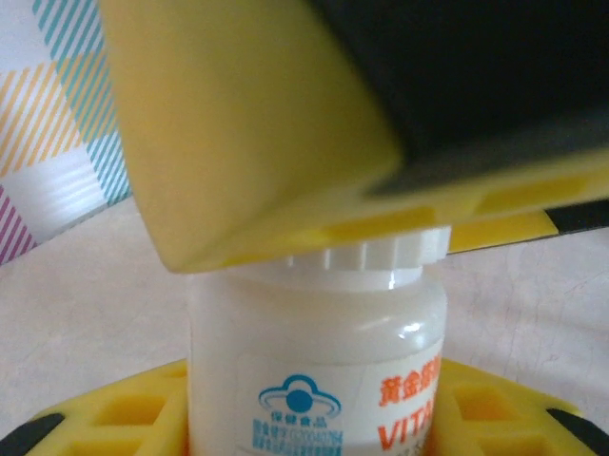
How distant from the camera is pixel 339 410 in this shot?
5.2cm

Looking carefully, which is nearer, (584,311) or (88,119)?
(584,311)

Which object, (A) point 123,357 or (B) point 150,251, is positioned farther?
(B) point 150,251

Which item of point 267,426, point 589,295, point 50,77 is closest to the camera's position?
point 267,426

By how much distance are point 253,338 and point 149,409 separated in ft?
0.105

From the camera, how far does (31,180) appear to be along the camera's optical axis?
379mm

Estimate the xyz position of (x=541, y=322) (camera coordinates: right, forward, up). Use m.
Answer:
(0.235, 0.358, -0.090)

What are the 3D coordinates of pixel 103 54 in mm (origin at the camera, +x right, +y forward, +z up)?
(-204, 386, 182)

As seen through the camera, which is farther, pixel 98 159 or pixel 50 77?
pixel 98 159

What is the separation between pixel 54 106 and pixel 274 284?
418mm

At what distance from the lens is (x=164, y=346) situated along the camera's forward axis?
1.048ft

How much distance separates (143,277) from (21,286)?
114 mm

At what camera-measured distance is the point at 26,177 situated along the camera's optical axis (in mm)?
373

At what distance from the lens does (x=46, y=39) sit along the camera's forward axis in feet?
1.118

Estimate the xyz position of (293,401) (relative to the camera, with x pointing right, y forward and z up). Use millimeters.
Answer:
(-1, 52, -24)

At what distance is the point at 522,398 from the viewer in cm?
6.4

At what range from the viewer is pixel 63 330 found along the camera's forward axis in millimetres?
325

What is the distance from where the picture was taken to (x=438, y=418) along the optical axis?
0.061 meters

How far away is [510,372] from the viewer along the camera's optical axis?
31.6cm

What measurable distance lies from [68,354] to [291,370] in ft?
1.091

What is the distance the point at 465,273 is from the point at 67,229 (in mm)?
452

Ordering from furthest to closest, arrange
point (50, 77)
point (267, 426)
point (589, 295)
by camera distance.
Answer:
1. point (589, 295)
2. point (50, 77)
3. point (267, 426)

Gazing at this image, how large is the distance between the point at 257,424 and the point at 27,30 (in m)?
0.413
